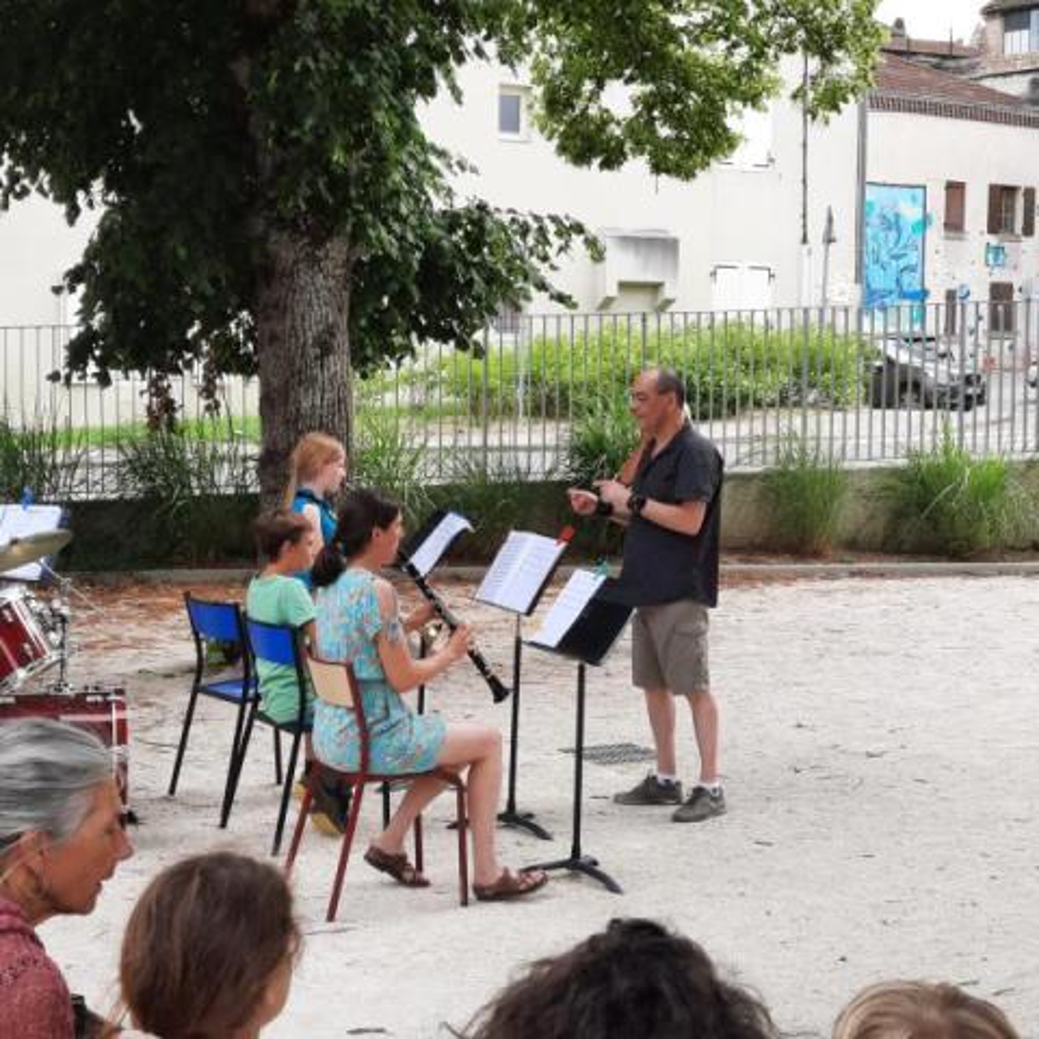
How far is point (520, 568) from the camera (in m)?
7.223
